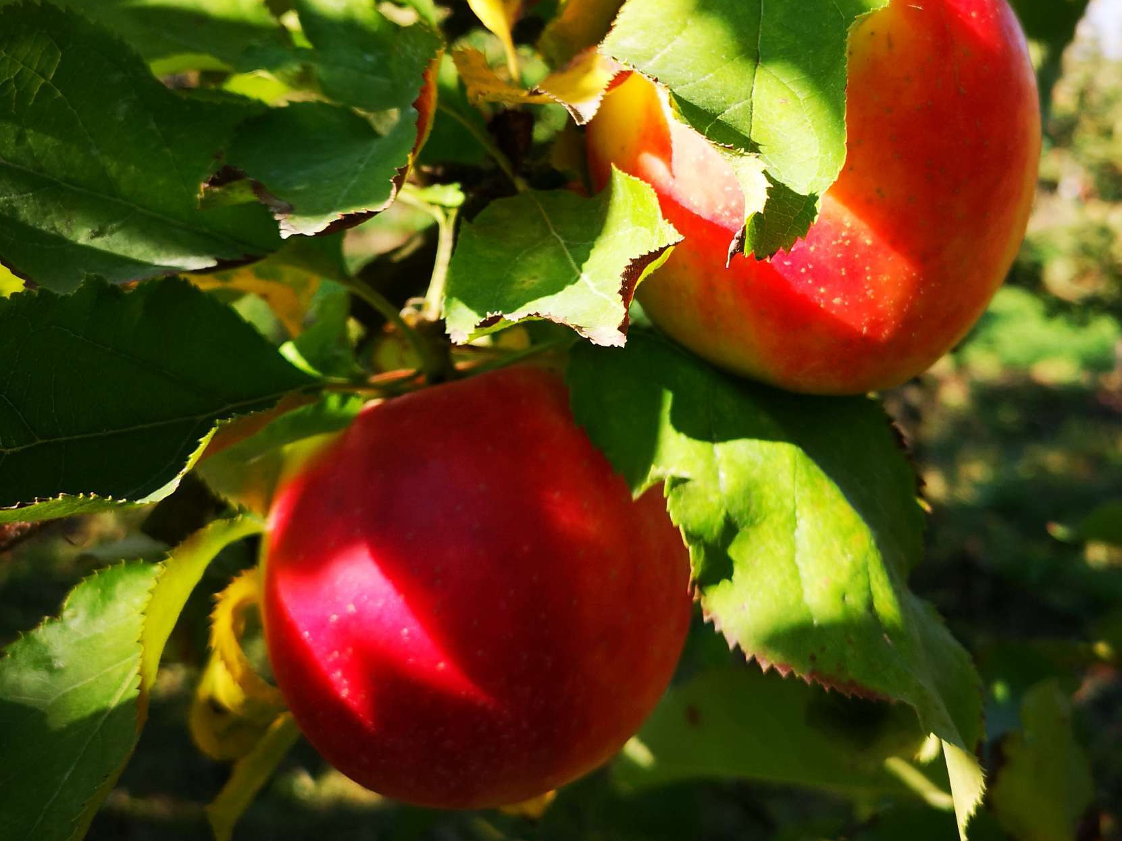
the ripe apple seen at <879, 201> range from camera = 310 mm
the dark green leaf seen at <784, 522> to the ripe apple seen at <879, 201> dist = 56 mm
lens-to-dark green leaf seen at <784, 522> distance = 302 mm
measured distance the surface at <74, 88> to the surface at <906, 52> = 147 mm
